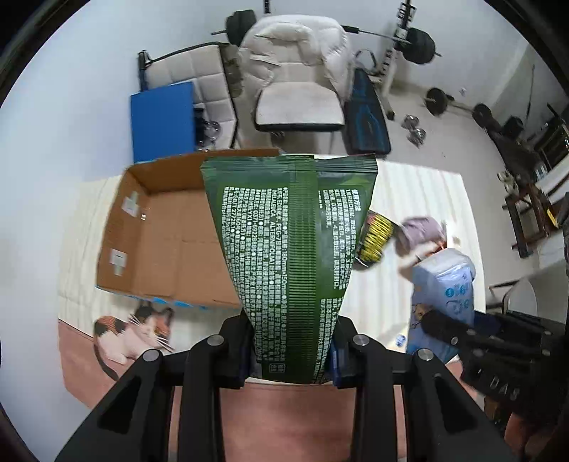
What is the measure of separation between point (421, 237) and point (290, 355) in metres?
0.451

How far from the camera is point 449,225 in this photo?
43.9 cm

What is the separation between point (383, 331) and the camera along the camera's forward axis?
1.234 feet

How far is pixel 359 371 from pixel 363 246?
34.6 centimetres

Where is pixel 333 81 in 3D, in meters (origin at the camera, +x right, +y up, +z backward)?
(0.276, 0.957, -1.003)

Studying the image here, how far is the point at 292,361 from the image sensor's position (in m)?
0.085

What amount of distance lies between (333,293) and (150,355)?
79 mm

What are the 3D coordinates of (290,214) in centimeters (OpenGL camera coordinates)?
(0.1, 1.1, -8.4)

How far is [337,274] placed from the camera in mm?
82

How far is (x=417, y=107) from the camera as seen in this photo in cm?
160.6

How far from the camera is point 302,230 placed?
83 mm

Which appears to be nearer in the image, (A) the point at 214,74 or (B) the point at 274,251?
(B) the point at 274,251

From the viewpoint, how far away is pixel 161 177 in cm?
43.3

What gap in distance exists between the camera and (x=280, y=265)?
8.3 centimetres

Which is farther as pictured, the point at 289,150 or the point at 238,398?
the point at 289,150

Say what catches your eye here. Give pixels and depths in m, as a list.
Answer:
- chair [299, 89]: 1.036 m
- dark green packet [290, 242]: 0.083 m

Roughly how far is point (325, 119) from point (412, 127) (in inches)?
40.64

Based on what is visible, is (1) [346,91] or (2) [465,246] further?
(1) [346,91]
